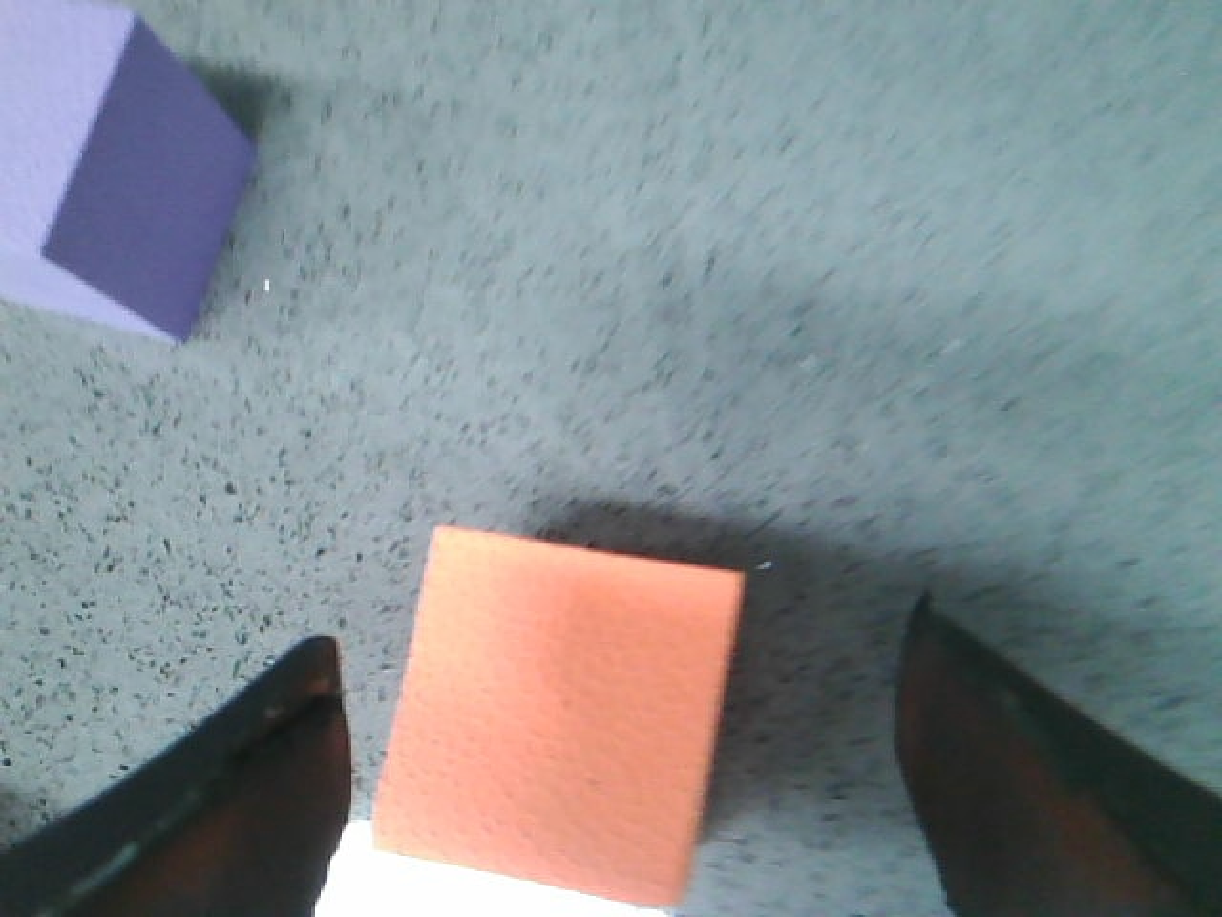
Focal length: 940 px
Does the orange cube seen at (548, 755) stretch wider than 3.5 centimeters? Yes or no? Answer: Yes.
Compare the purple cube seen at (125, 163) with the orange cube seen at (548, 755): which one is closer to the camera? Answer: Pretty sure it's the orange cube.
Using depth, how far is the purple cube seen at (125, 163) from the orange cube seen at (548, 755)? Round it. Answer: Straight line: 16 centimeters.
